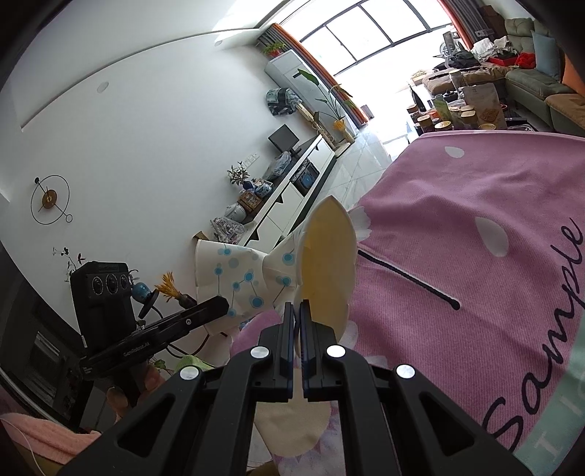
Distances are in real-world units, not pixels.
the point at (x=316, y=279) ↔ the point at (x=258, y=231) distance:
65.1 inches.
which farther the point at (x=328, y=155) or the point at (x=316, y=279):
The point at (x=328, y=155).
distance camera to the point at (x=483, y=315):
3.6 inches.
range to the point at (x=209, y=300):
8.0 inches.
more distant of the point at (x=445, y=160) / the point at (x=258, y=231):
The point at (x=258, y=231).
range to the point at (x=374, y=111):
118.7 inches.
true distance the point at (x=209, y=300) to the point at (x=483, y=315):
8.7 inches.
